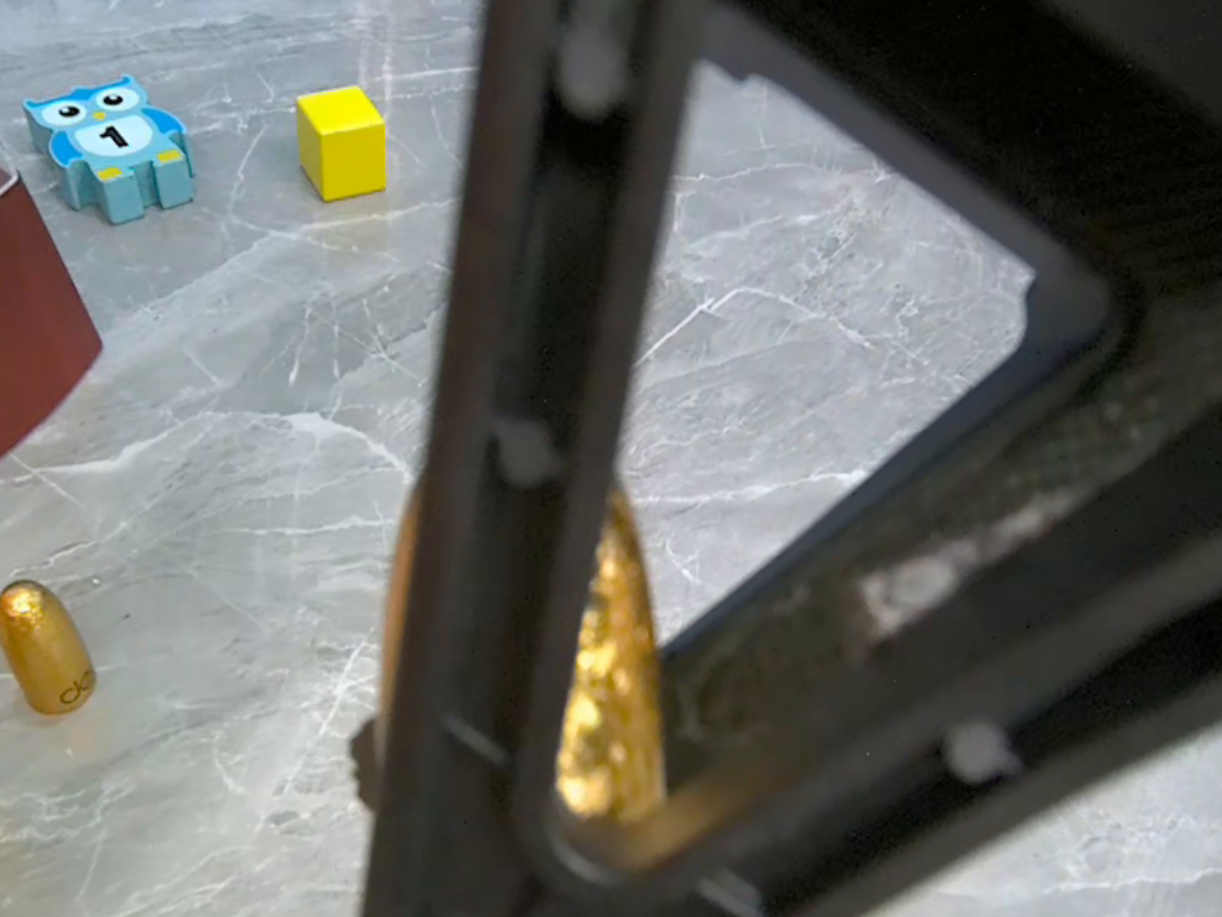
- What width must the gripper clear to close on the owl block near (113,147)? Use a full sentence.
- A grasp on the owl block near (113,147) requires a jaw opening of about 50 mm.
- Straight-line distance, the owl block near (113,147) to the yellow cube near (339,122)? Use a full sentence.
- In the real scene, the owl block near (113,147) and the yellow cube near (339,122) are separated by 91 mm, point to point.
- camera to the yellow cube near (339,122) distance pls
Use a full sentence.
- From the viewpoint of this photo, the yellow cube near (339,122) is 408 mm away.
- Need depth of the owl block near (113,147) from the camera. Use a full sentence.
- Judging by eye, the owl block near (113,147) is 400 mm from the camera.
